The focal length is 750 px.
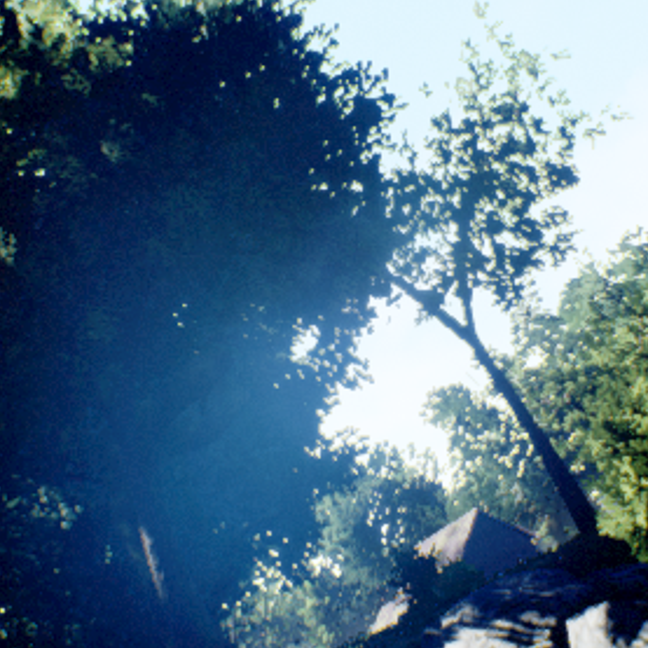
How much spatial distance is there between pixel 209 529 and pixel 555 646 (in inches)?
1289

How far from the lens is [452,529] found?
2845 inches

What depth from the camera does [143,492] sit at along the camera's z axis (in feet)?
82.0

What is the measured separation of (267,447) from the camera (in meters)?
39.2

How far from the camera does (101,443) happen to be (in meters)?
31.3

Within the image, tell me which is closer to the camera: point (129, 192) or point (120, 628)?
point (129, 192)

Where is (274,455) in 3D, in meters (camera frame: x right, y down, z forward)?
(-2.54, 7.02, 41.27)

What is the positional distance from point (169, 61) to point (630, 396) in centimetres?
1957

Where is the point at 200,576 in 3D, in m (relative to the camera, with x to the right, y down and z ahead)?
(-6.58, 13.60, 41.81)

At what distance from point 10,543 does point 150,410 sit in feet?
26.0

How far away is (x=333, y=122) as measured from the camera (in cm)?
2658

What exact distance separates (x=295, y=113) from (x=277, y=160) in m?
1.95

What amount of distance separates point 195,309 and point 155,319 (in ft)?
6.42

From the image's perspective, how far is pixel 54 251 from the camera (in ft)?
84.3

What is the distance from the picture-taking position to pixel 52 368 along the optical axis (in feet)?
82.2

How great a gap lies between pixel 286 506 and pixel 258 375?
35.1 feet

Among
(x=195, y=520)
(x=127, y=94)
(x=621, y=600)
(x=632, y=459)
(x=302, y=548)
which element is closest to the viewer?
(x=632, y=459)

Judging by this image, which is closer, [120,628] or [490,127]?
[490,127]

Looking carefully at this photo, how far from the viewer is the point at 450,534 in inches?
2839

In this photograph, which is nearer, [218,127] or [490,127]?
[218,127]

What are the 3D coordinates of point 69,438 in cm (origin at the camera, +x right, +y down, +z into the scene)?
(-864, 386, 2654)

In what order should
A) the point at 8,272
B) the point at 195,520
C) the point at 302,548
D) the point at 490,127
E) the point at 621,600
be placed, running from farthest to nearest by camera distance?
the point at 302,548, the point at 195,520, the point at 490,127, the point at 8,272, the point at 621,600

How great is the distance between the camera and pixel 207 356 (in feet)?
102
